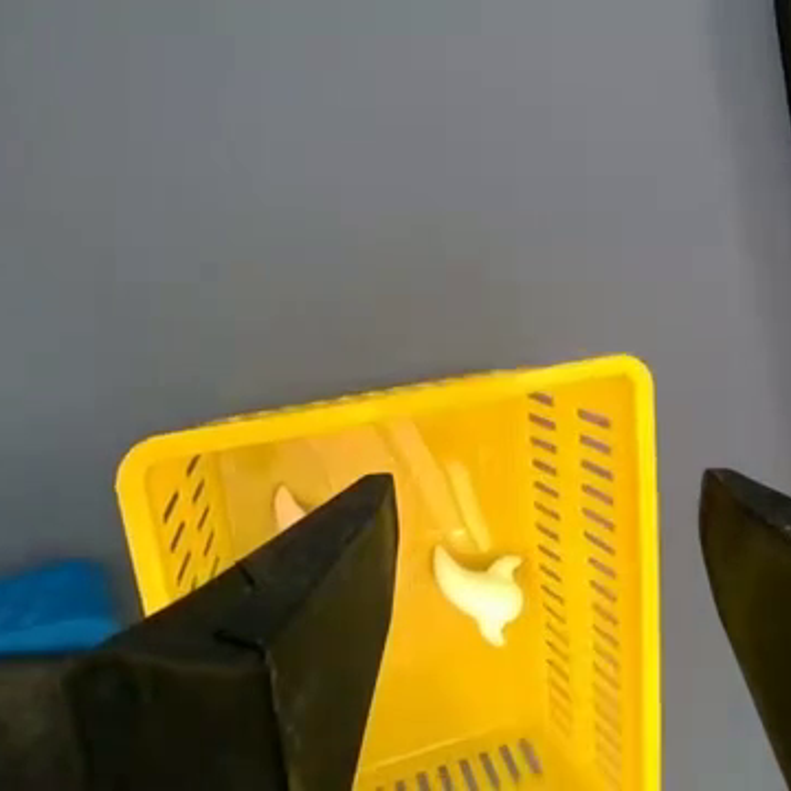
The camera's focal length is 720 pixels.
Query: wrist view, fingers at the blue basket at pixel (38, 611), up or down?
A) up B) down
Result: B
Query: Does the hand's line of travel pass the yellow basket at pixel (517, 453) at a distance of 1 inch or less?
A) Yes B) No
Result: B
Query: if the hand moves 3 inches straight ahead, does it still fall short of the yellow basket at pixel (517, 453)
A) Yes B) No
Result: A
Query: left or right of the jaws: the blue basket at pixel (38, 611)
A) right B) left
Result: B
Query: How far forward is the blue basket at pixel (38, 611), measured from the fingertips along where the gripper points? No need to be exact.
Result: 1 inch
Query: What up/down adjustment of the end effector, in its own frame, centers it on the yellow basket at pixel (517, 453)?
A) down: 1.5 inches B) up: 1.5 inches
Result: A
